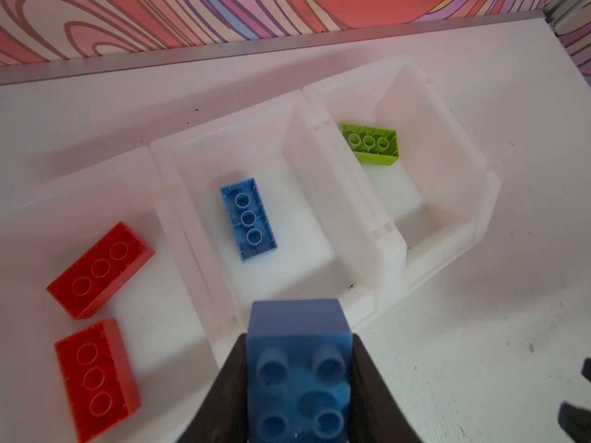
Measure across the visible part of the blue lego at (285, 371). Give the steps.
True size ≈ 2.9 cm
Edges: (247, 371), (349, 371)
Apparent size = 349 − 247 = 102 px
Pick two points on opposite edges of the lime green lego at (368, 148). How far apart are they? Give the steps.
True size ≈ 3.8 cm
Edges: (366, 163), (371, 127)
Apparent size = √((371 − 366)² + (163 − 127)²) = 36 px
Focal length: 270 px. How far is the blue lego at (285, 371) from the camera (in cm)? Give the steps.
Distance from the camera = focal length × true size / apparent size = 270 × 2.9 / 102 = 7.7 cm
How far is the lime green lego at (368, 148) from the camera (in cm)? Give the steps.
Distance from the camera = focal length × true size / apparent size = 270 × 3.8 / 36 = 28.5 cm
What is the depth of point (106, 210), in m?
0.20
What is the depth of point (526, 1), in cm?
46.2
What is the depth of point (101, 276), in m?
0.20
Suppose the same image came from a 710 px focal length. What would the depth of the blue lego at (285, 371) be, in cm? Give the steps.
Distance from the camera = focal length × true size / apparent size = 710 × 2.9 / 102 = 20.2 cm
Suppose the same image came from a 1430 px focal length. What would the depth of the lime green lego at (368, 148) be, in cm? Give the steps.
Distance from the camera = focal length × true size / apparent size = 1430 × 3.8 / 36 = 150.9 cm
